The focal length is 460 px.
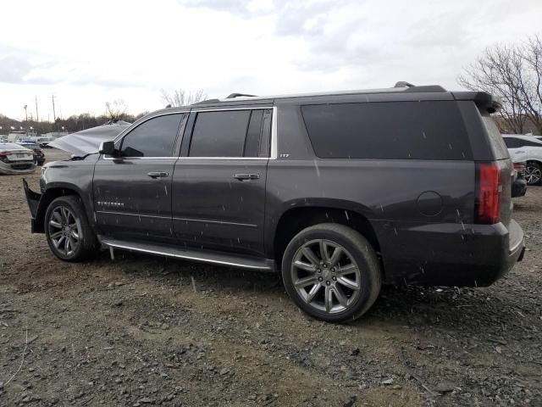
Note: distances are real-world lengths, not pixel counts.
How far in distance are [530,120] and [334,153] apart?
1015 inches

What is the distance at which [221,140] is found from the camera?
415 cm

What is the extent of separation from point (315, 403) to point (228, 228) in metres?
1.78

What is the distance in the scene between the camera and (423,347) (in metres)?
3.23

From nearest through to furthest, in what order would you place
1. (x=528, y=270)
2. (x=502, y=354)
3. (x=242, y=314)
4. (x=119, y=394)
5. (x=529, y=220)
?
(x=119, y=394) → (x=502, y=354) → (x=242, y=314) → (x=528, y=270) → (x=529, y=220)

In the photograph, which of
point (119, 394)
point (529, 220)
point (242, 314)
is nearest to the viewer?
point (119, 394)

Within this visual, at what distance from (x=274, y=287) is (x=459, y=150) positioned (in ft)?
7.13

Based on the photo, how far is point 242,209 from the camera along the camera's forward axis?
153 inches

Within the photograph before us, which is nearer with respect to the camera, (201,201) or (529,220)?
(201,201)

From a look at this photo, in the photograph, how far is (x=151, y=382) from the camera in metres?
2.76

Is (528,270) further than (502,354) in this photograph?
Yes

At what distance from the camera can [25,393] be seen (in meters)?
2.65

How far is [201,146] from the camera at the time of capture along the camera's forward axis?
168 inches

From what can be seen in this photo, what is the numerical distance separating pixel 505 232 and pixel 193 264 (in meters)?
3.21

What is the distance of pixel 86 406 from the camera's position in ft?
8.28

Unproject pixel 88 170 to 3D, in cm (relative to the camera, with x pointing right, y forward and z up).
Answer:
(-196, 493, 35)

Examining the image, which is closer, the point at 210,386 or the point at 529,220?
the point at 210,386

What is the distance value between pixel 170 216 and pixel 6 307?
157cm

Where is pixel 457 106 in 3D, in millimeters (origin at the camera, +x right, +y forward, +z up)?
(1289, 3162, 669)

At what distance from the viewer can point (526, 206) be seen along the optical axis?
958 cm

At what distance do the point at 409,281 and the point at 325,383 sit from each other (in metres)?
1.04

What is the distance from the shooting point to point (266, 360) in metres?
3.06

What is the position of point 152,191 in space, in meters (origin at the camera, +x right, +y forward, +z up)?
(-1.14, 4.41, 0.12)
